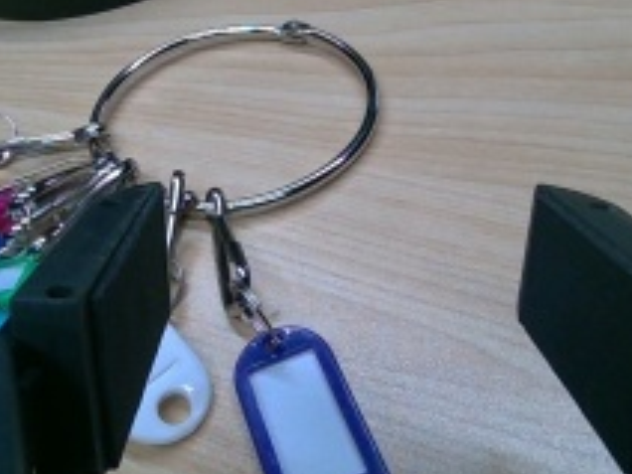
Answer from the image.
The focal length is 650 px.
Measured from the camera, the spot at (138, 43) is 23 centimetres away.
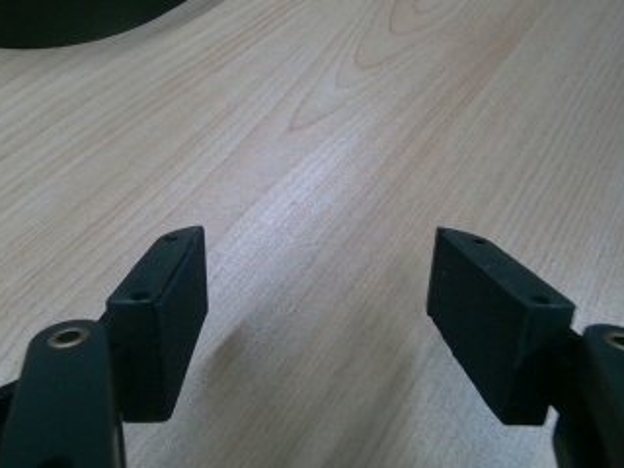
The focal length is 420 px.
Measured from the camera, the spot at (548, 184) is 15 centimetres away.
